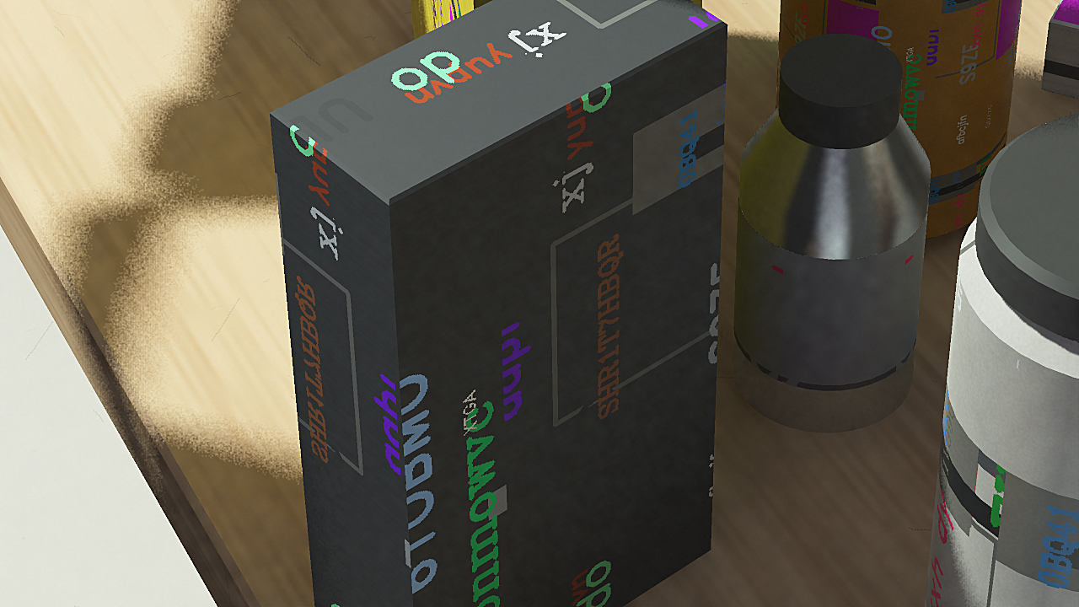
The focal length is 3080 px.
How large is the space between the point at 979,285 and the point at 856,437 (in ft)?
0.530

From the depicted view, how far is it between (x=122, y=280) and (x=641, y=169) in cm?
23.1

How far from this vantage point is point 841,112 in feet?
2.445

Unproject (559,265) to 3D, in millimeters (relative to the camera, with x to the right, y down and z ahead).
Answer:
(4, -8, 668)

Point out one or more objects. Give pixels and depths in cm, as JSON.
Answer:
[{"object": "bottle", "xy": [830, 242], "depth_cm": 76.1}]

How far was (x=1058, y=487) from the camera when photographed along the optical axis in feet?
2.130

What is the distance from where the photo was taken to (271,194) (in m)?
0.881

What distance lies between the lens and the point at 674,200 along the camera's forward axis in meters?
0.684

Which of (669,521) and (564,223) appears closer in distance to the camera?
(564,223)

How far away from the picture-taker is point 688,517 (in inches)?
29.78

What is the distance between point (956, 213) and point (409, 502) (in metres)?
0.237

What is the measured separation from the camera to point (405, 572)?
0.693 m

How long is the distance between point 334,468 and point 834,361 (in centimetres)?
15.3

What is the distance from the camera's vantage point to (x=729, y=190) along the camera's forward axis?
879 millimetres

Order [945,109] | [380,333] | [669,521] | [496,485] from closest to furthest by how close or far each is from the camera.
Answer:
[380,333], [496,485], [669,521], [945,109]

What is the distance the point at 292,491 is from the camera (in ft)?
2.593

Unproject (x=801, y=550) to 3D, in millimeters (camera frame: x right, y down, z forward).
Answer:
(66, 62, 772)

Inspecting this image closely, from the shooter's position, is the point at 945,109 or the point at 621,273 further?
the point at 945,109
